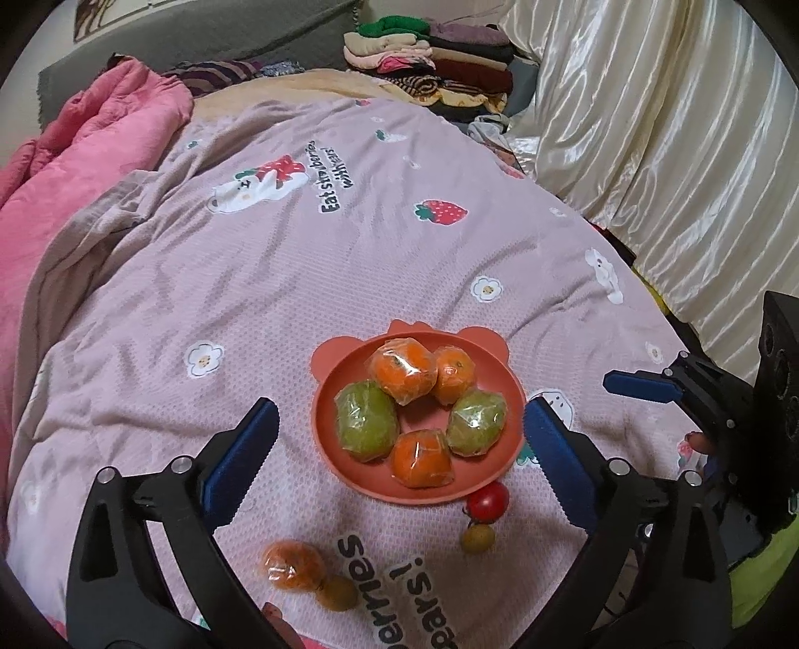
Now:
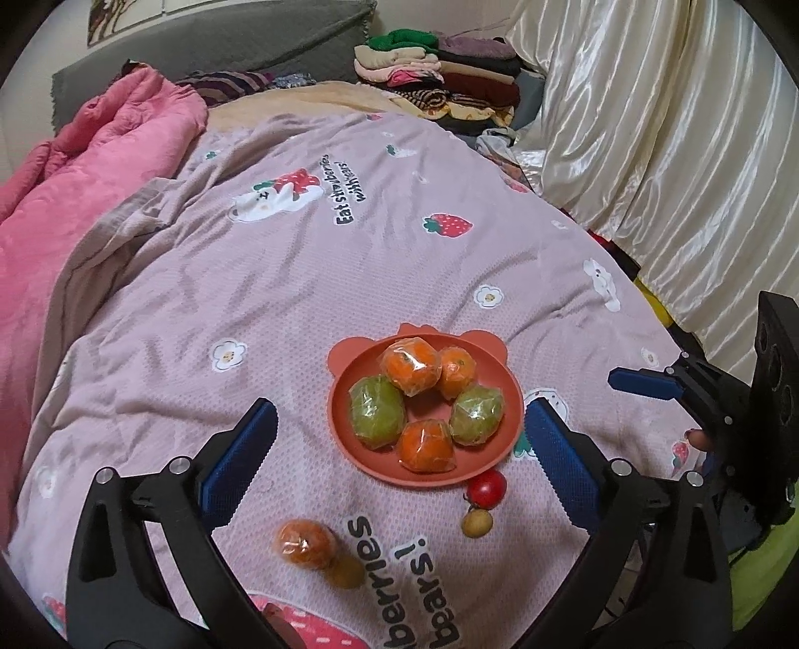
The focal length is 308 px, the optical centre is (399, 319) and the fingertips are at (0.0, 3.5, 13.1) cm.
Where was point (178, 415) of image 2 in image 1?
[153, 427]
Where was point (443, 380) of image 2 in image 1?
[438, 385]
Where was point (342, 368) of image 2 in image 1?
[327, 372]
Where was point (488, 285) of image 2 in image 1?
[485, 277]
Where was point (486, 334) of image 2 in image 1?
[485, 331]
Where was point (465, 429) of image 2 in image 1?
[464, 440]
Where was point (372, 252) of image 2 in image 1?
[359, 242]
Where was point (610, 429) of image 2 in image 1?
[615, 428]
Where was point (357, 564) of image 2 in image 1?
[349, 585]
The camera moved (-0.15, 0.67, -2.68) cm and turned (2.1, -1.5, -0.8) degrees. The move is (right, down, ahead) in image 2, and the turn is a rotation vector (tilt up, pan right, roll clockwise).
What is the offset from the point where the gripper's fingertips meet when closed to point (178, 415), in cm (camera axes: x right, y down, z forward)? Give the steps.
Match in image 1: (153, 427)
Lens distortion: too large to triangulate
Estimated depth ~ 19.6 cm
Right of the camera ~ -18.2 cm
Down from the camera ~ 7.9 cm
Offset = (right, down, depth) - fingertips = (-18.2, 7.9, 19.6) - (0.0, 3.5, 13.1) = (-18.2, 4.4, 6.5) cm
Between the fingers? no
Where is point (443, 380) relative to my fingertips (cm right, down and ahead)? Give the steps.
Match in image 1: (438, 385)
Lens distortion: small
Without the rotation = (438, 385) rotated by (-2.1, 1.5, 0.8) degrees = (446, 398)
Disparity in y = 398 - 380 = 18 px
Pixels from centre = 398 - 319 = 79 px
Depth = (focal length * move down - pixels from centre * move ahead) / disparity = (308 * 0.67 - 79 * (-2.68)) / 18 = (206.36 - (-211.72)) / 18 = 418.08 / 18 = 23.2 cm
Right of the camera = (x - centre x) * depth / focal length = (443 - 399) * 23.2 / 308 = 3.3 cm
Down from the camera = (y - centre y) * depth / focal length = (380 - 319) * 23.2 / 308 = 4.6 cm
Offset = (right, down, depth) - fingertips = (3.3, 4.6, 23.2) - (0.0, 3.5, 13.1) = (3.3, 1.1, 10.1) cm
Between the fingers? no
